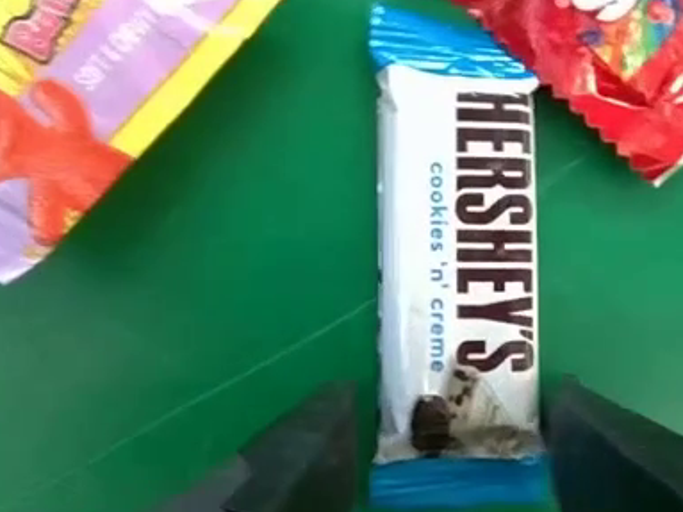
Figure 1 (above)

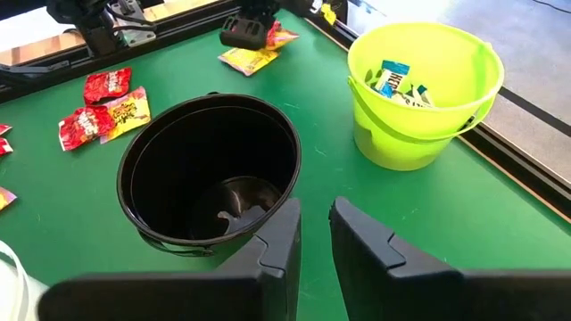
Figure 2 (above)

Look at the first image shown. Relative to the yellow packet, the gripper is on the right.
